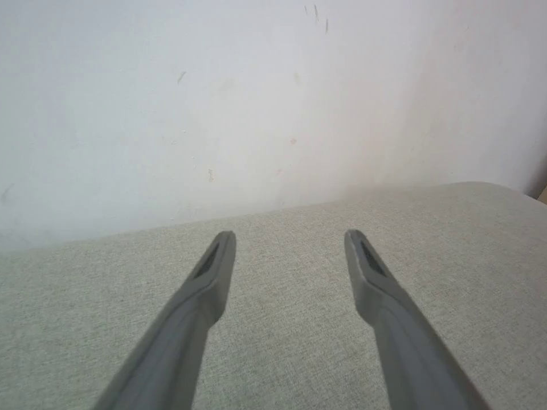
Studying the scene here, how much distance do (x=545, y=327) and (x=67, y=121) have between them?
19.02 inches

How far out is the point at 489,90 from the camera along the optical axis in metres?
0.52

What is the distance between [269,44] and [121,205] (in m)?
0.28

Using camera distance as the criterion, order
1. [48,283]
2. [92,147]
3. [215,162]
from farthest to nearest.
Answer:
[215,162], [92,147], [48,283]

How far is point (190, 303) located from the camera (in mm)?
75

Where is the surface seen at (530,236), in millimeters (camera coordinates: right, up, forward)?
(313, -39, 311)

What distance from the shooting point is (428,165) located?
0.57 meters

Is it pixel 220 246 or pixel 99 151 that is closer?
pixel 220 246

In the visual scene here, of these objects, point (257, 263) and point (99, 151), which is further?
point (99, 151)

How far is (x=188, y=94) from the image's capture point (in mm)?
337

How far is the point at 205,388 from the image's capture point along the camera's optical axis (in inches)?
6.19

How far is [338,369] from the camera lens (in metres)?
0.17

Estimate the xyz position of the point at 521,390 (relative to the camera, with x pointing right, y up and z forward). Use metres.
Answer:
(0.154, -0.117, 0.158)

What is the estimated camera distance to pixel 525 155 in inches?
27.82

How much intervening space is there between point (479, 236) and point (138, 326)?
343 mm

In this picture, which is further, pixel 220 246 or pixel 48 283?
pixel 48 283

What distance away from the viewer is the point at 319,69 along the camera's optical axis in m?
0.37

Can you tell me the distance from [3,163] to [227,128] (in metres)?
0.24

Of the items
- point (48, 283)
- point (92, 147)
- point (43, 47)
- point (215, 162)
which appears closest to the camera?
point (48, 283)

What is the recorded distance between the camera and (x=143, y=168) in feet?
1.21

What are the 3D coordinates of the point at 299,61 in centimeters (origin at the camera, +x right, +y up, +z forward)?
(3.4, 18.7, 35.9)

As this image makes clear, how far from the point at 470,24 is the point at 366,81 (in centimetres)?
21.3

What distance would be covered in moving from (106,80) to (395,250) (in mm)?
343
